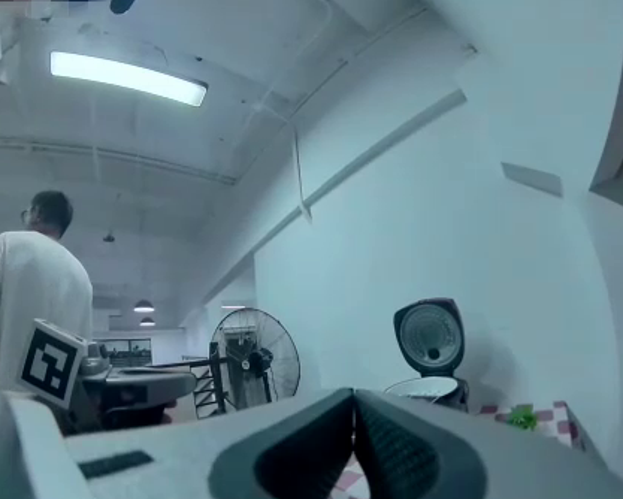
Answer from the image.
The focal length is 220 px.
### Give the depth of the spot at pixel (544, 148) relative to the camera.
Around 18.3 in

### What distance separates the spot at pixel (327, 209) from the camera?
Around 60.8 in

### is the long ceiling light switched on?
yes, the long ceiling light is on.

### Estimate how far from the lens the dark rice cooker located at (428, 366) is.
Around 26.1 in

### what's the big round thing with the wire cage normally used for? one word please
cooling

### Depth check: is the small green plant located at (522, 417) in front of the spot at pixel (375, 380) from the camera's point of view? Reply YES or NO.
YES

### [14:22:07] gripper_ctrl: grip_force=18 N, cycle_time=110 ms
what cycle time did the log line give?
110 ms

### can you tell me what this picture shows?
it's a wide-angle view past dark gripper fingers into a pale room, with a person in a white top on the left, a large fan, and an open-lidded cooker near a checked surface.

